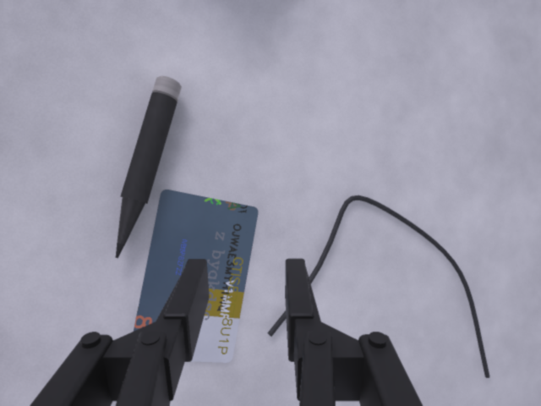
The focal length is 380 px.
Depth estimate for the marker at pixel <147, 155>, please.

18.0 centimeters

Estimate the distance between the camera and point <8, 375>.

16.9 centimeters

What is the depth value of the card at pixel <212, 241>?

20.3 centimeters

Find the distance between point <74, 70> and the camera.

18.1 centimeters

Checking: how far is point <336, 111> from my camera right now?

23.4 centimeters

Where along the depth axis is point <188, 201>, counting from the camera?

19.9 centimeters

Which one is deeper in the image, point <75, 303> or point <304, 131>?

point <304, 131>

